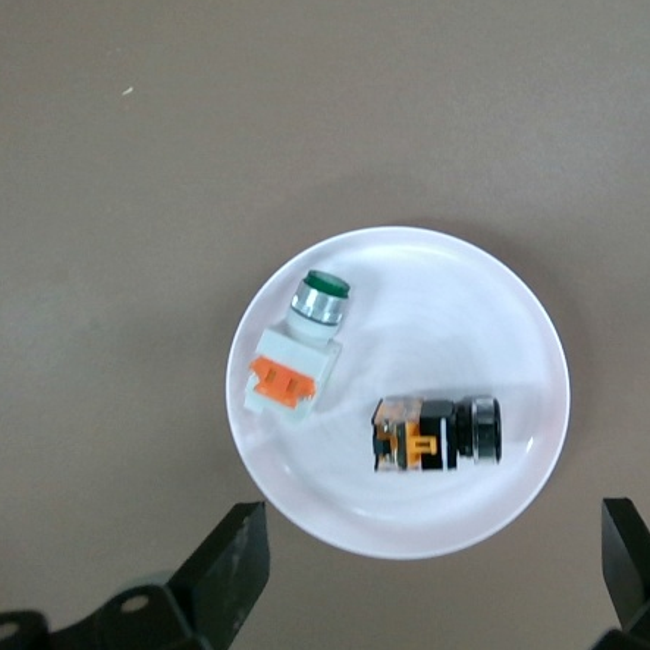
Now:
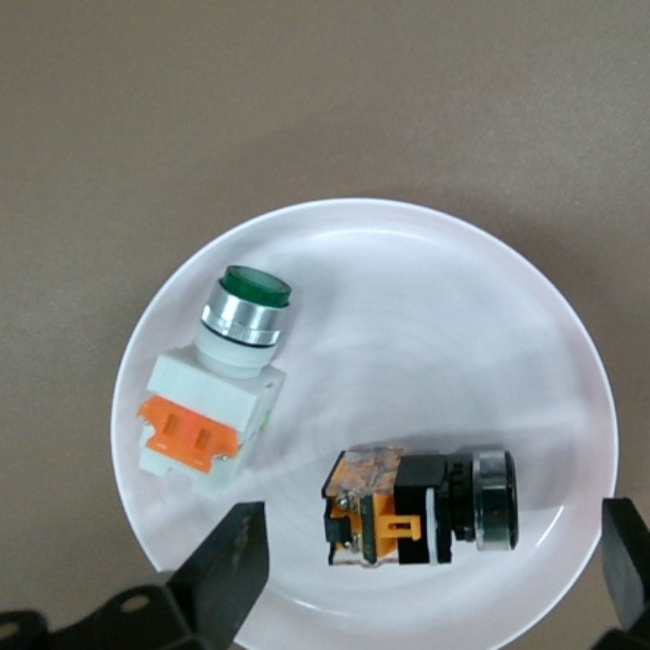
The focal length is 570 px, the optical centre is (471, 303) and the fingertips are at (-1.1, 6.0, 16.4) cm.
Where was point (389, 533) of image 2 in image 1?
[415, 449]
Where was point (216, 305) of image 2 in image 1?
[302, 296]
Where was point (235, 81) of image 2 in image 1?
[312, 144]
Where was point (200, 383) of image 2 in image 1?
[291, 348]
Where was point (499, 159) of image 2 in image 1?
[493, 198]
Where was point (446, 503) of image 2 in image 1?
[454, 429]
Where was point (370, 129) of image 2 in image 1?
[404, 178]
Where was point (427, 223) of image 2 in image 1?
[443, 243]
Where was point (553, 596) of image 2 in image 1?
[526, 498]
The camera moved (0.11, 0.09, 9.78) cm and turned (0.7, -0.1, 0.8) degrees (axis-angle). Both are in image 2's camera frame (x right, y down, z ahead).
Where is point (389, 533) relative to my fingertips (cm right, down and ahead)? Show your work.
In image 1: (415, 449)
Lens distortion: small
With the camera's turn undone = (415, 449) rotated by (-0.7, 0.1, -0.8) degrees = (418, 457)
Shift in y = 457 - 533 = -76 px
Pixels from centre = 457 - 303 = 154 px
Depth = (focal length * move down - pixels from centre * move ahead) / shift = (570 * 0.09 - 154 * 9.78) / (-76) = (51.3 - 1506.12) / (-76) = -1454.82 / (-76) = 19.1 cm
Right of the camera = (x - centre x) * depth / focal length = (389 - 471) * 19.1 / 570 = -2.7 cm
Down from the camera = (y - centre y) * depth / focal length = (533 - 303) * 19.1 / 570 = 7.7 cm
From the fingertips = (right, down, depth) - fingertips = (-2.7, 7.7, 19.1) - (-1.1, 6.0, 16.4) = (-1.6, 1.7, 2.7) cm
Between the fingers? no
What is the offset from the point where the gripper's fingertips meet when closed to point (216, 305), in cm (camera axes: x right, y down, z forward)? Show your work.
In image 1: (302, 296)
Lens distortion: small
With the camera's turn undone = (302, 296) rotated by (-0.7, 0.1, -0.8) degrees = (303, 305)
Shift in x = 303 - 216 = 87 px
Pixels from centre = 303 - 471 = -168 px
Depth = (focal length * move right - pixels from centre * move ahead) / shift = (570 * 0.11 - (-168) * 9.78) / 87 = (62.7 - (-1643.04)) / 87 = 1705.74 / 87 = 19.6 cm
Right of the camera = (x - centre x) * depth / focal length = (216 - 471) * 19.6 / 570 = -8.8 cm
Down from the camera = (y - centre y) * depth / focal length = (305 - 303) * 19.6 / 570 = 0.1 cm
From the fingertips = (right, down, depth) - fingertips = (-8.8, 0.1, 19.6) - (-1.1, 6.0, 16.4) = (-7.7, -5.9, 3.2) cm
Between the fingers? no
